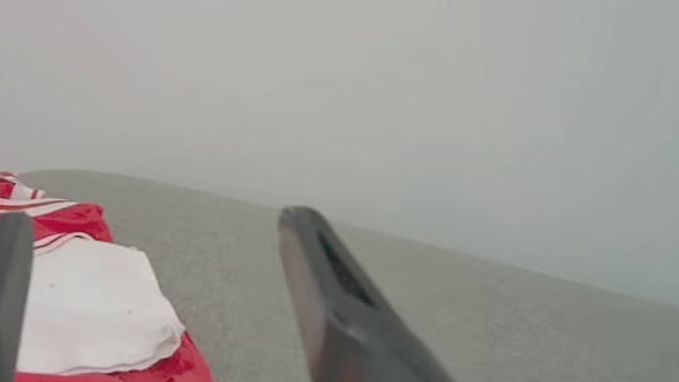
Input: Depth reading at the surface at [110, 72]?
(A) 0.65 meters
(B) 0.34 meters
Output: A
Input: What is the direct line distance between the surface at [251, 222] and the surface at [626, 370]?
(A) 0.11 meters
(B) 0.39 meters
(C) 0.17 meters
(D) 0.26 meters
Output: D
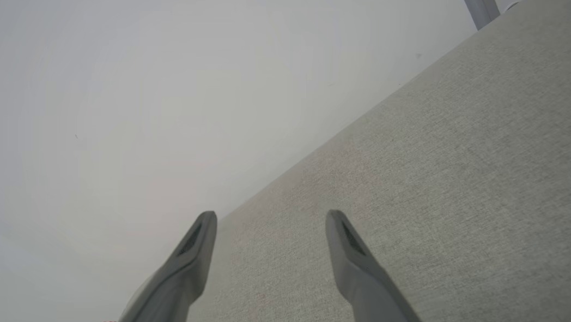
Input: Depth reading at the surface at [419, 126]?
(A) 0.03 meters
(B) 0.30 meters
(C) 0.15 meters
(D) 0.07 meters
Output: B
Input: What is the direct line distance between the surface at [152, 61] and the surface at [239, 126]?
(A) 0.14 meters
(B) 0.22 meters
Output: B
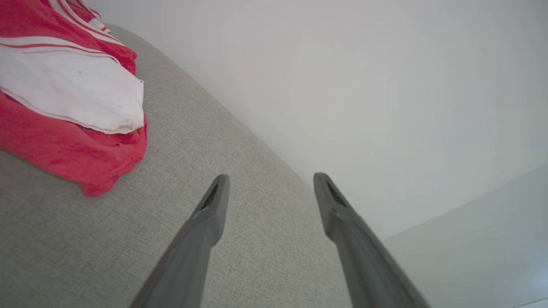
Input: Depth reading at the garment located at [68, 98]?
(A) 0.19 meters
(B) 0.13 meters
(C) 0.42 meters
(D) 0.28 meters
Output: A
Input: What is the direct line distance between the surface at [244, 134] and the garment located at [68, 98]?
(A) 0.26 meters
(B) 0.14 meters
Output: A
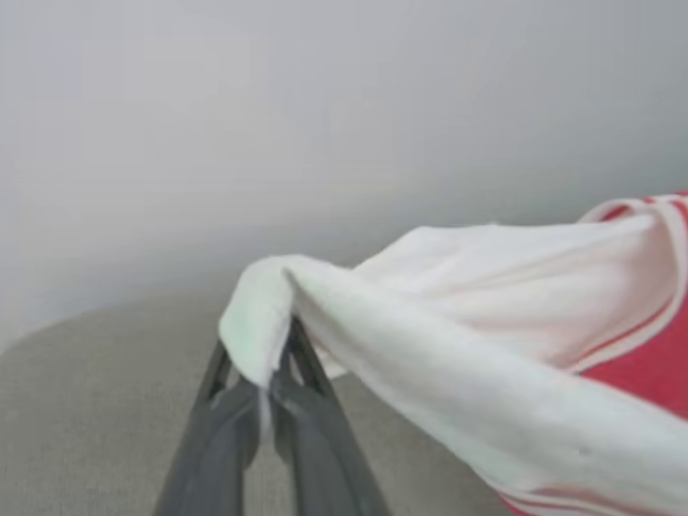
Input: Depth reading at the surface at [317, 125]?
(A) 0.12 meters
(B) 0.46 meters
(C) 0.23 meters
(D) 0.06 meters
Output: B
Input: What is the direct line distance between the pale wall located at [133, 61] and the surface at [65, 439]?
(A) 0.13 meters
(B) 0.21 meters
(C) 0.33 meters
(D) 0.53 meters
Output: C
